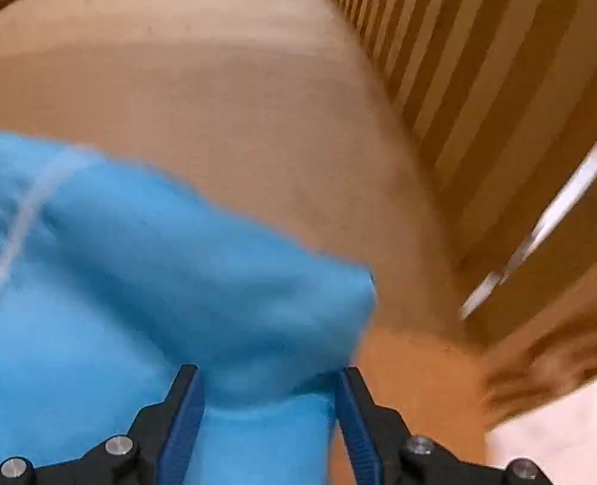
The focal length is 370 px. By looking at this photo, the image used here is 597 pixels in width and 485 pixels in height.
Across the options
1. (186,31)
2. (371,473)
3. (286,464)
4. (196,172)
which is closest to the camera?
(371,473)

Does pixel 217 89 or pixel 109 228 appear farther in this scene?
pixel 217 89

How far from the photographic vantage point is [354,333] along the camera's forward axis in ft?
0.393

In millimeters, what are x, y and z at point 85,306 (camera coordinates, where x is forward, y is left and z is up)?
(117, 77, -22)

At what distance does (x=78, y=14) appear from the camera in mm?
392

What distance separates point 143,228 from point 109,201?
0.059 feet

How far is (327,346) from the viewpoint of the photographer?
4.61 inches

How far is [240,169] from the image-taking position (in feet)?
0.731

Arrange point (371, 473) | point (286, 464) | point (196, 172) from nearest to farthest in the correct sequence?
point (371, 473) < point (286, 464) < point (196, 172)

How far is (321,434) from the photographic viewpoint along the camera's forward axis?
0.361 ft

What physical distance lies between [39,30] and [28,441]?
53.0cm

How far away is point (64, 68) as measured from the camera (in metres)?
0.283

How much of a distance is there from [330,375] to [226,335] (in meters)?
0.038

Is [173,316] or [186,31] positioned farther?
[186,31]

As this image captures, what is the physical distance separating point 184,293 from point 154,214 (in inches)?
1.15

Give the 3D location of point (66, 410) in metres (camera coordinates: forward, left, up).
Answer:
(0.094, 0.076, -0.054)

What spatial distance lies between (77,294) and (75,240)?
0.020 metres

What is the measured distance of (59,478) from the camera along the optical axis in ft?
0.186

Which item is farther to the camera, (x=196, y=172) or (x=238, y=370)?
(x=196, y=172)

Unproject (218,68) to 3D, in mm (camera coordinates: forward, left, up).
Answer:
(300, 68, 157)

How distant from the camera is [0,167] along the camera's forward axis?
0.121 meters

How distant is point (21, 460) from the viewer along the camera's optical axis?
5.6 cm

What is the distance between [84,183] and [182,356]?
0.241 ft
